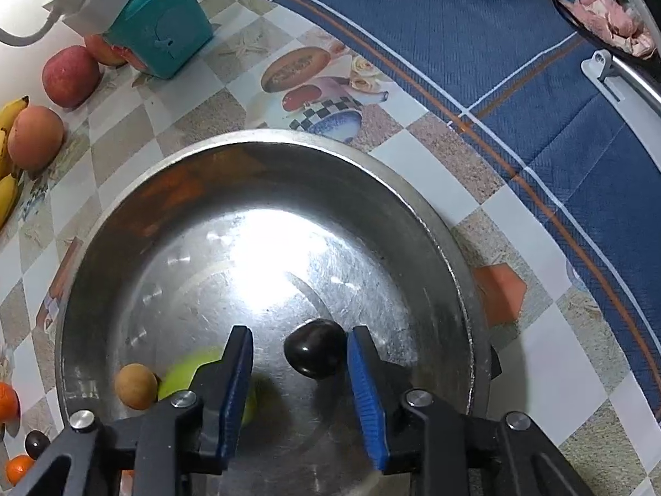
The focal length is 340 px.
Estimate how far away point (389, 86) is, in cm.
18.9
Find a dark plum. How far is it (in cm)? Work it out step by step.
Location: (315, 347)
Opposite edges: (293, 369), (343, 329)
Apparent size = √((343 − 293)² + (369 − 329)²) = 64 px
Actual size ≈ 2.7 cm
Distance = focal length × actual size / apparent size = 340 × 2.7 / 64 = 14.3 cm
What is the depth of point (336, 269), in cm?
16.6
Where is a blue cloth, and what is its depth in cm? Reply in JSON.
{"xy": [491, 52], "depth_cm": 17.6}
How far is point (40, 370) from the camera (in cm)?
21.5
